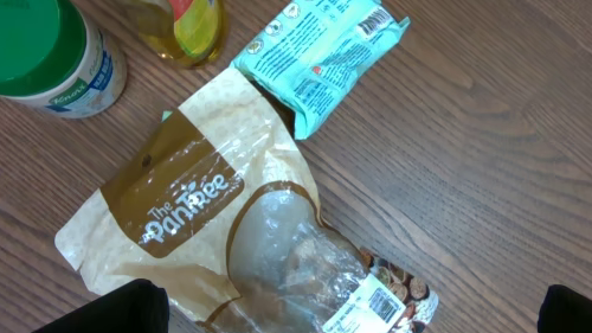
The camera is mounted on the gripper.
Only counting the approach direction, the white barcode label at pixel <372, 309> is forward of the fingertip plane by 116 mm.
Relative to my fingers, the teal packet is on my left.
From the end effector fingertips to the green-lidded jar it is 203 mm.
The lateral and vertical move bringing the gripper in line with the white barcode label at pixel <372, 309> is 17 mm to the right and 125 mm down.
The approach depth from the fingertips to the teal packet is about 206 mm.
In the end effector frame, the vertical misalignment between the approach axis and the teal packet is 22 mm up.
